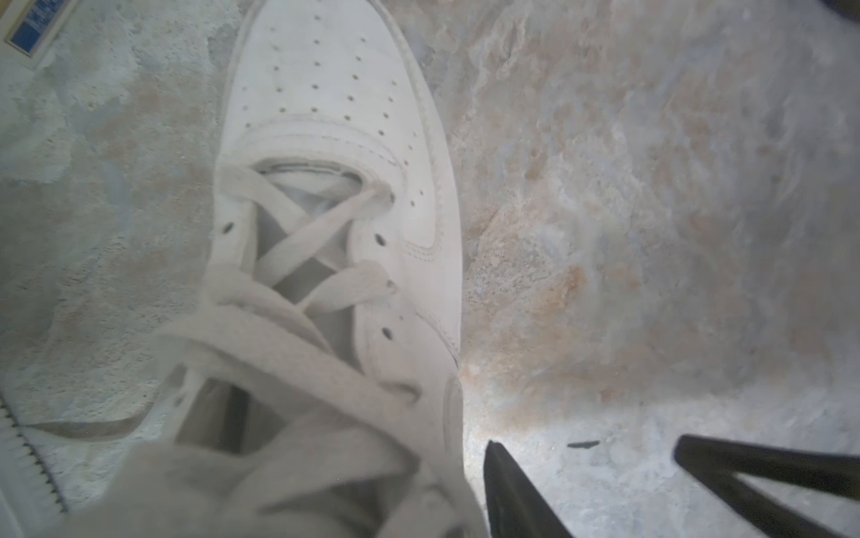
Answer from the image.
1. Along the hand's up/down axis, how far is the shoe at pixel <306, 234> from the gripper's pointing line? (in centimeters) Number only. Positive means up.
5.9
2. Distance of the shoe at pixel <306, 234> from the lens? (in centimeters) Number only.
9.1
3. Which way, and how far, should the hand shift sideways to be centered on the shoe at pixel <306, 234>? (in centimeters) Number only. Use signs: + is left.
3.4
